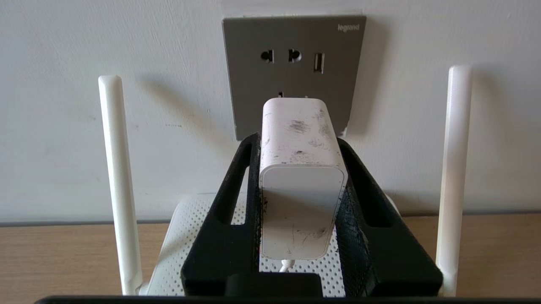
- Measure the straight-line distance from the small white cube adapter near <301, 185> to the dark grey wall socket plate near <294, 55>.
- 10.8 cm.
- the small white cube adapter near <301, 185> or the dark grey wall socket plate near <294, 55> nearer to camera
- The small white cube adapter.
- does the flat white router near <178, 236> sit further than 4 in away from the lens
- Yep.
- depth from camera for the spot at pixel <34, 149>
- 22.4 cm.
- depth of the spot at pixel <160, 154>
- 23.2 cm.
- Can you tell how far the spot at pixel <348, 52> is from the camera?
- 17.2 cm.
